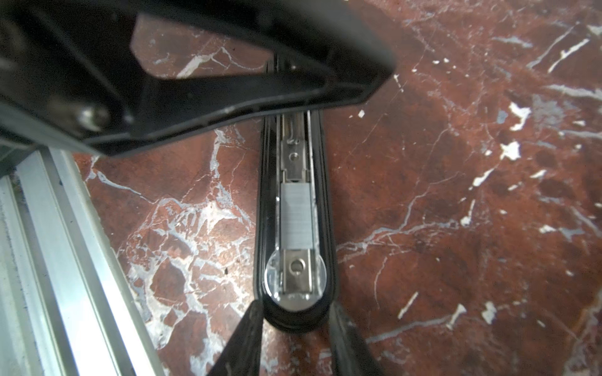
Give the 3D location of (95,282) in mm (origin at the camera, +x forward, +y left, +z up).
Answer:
(137, 127, -56)

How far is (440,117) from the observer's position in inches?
5.09

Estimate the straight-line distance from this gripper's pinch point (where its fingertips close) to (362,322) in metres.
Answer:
0.040

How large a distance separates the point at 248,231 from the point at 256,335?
59 mm

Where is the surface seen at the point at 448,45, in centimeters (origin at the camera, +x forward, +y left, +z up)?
(14.2, -10.4, 9.0)

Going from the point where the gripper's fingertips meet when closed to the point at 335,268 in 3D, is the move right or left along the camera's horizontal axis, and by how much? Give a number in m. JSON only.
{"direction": "right", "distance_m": 0.022}

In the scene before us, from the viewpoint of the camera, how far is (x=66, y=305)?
135 mm

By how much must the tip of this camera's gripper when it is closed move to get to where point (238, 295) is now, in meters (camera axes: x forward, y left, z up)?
(0.026, 0.030, -0.006)

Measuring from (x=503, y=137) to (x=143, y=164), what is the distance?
0.232 meters

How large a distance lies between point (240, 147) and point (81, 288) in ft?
0.436

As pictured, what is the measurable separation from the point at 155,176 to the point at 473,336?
20.3 centimetres

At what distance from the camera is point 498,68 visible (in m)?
0.132

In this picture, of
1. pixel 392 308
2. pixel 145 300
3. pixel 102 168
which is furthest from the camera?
pixel 102 168

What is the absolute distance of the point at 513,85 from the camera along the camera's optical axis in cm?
12.7

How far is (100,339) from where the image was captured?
126mm

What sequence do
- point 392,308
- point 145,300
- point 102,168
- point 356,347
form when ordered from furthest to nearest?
point 102,168 → point 145,300 → point 392,308 → point 356,347

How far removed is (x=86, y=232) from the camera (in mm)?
148

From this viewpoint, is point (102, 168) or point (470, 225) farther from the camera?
point (102, 168)

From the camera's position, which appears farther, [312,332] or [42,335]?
[42,335]

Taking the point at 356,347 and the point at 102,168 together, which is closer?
the point at 356,347

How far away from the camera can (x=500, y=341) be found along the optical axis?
97mm

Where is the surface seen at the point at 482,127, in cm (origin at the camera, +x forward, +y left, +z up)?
(12.4, -11.0, 3.4)

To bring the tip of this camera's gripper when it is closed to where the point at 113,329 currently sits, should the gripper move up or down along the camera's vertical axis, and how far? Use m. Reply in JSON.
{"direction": "down", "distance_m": 0.028}

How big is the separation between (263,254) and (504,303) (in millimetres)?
117

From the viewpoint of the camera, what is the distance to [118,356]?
122 mm

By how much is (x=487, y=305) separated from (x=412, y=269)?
0.114 feet

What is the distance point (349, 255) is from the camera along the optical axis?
117mm
